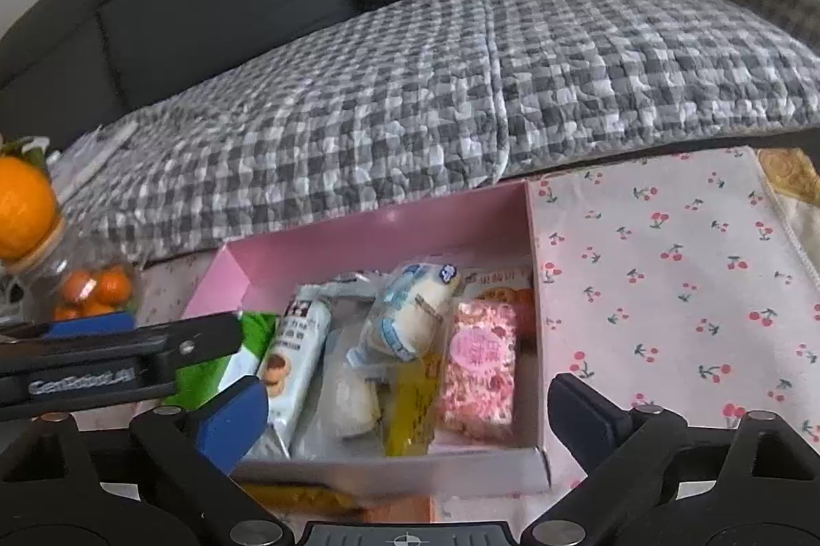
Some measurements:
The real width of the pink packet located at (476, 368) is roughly 0.033m.
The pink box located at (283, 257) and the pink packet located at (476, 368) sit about 0.224m from each other.
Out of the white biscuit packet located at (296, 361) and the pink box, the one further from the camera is the pink box.
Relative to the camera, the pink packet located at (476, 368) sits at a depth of 0.235m.
